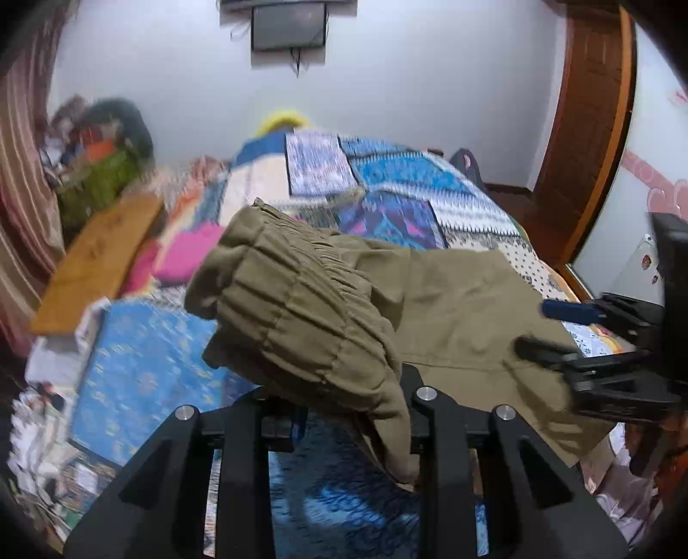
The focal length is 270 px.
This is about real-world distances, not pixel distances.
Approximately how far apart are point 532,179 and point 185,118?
2.777 metres

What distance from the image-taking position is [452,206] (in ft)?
1.646

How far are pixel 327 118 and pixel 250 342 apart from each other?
1.648 m

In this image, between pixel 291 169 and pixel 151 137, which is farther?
pixel 151 137

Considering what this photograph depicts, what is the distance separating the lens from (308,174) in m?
0.634

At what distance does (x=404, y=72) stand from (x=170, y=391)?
1.789 meters

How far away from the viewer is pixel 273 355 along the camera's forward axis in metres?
0.066

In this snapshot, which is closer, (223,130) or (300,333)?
(300,333)

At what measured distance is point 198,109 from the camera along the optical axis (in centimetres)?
114.7

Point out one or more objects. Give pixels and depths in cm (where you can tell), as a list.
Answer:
- wooden board (93, 274)
- wooden door (590, 129)
- patchwork quilt (142, 366): 21.6 cm

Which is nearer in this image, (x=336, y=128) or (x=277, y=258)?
(x=277, y=258)

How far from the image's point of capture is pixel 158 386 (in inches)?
8.14

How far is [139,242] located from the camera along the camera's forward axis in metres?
0.510

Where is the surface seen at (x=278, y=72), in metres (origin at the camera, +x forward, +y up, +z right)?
(1.122, 1.156, -0.376)

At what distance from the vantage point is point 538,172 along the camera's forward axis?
5.847 ft

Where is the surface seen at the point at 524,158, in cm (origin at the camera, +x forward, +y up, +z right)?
(175.9, 104.3, 157.8)

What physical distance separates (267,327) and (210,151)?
1.721 meters

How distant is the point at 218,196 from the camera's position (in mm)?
589
